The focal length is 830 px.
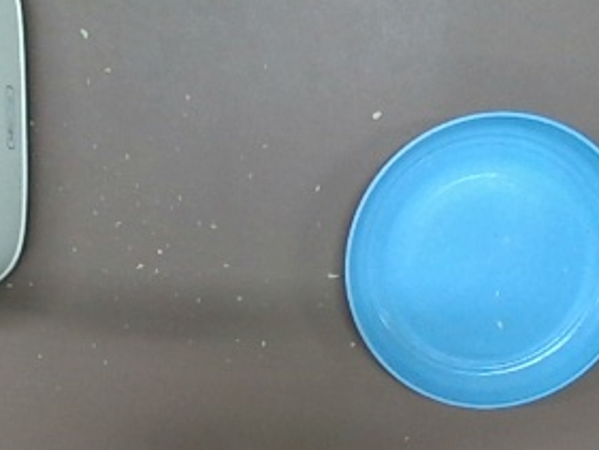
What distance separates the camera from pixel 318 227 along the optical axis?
0.570 m

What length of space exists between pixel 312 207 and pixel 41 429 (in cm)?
25.3

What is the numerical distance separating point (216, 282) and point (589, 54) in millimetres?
289

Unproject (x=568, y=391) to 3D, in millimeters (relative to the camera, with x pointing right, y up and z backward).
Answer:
(194, -120, -585)

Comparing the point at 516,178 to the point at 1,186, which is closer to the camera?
the point at 1,186

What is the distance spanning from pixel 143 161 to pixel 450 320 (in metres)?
0.235

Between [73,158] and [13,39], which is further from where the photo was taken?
[73,158]

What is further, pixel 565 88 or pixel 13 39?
pixel 565 88

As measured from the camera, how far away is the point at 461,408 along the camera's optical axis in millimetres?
586

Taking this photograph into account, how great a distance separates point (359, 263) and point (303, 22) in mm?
159

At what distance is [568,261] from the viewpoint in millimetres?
565

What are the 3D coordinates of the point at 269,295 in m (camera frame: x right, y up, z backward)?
(-0.021, -0.050, -0.574)

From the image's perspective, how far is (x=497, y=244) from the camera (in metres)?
0.564

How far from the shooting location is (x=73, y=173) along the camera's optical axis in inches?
22.16

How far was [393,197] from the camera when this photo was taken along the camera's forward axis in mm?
554

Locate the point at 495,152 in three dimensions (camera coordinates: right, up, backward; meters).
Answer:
(0.128, 0.046, -0.553)

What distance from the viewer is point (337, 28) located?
1.821ft

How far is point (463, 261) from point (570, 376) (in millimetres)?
109

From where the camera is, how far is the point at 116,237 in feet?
1.865

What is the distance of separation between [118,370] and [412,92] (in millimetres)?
277

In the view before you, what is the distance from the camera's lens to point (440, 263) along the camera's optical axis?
0.565 m
